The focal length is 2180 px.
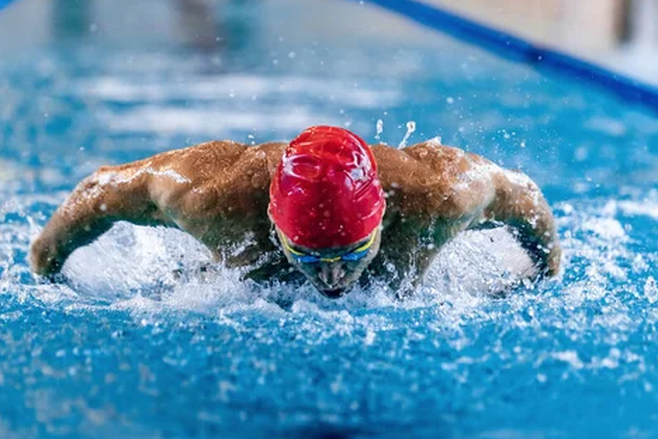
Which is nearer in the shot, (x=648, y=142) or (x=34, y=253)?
(x=34, y=253)

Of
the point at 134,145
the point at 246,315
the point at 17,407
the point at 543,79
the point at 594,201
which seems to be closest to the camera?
the point at 17,407

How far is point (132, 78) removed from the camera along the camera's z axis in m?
14.3

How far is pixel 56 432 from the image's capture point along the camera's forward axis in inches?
165

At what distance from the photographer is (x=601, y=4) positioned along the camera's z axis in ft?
60.7

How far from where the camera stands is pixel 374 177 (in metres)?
4.68

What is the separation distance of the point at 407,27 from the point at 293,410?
49.3 feet

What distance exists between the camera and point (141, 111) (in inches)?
469

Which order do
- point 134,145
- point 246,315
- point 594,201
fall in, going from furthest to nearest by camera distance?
point 134,145 → point 594,201 → point 246,315

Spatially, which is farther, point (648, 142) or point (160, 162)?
point (648, 142)

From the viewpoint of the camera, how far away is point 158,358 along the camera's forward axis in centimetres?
492

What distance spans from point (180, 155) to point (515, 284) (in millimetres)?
1030

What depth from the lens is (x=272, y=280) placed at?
5.33 metres

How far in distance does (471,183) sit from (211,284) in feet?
2.50

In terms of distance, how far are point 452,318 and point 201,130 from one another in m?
5.87

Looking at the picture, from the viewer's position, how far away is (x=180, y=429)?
424 centimetres

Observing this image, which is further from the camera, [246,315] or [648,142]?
[648,142]

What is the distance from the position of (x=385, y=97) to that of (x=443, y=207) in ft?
25.4

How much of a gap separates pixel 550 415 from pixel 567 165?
4962 mm

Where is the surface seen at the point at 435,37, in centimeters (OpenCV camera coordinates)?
(86, -148, 1763)

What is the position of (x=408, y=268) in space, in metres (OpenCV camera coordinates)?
(0.19, 0.12, 5.23)

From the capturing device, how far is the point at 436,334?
5150 millimetres

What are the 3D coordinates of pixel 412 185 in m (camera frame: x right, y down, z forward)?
(0.19, -0.08, 5.02)
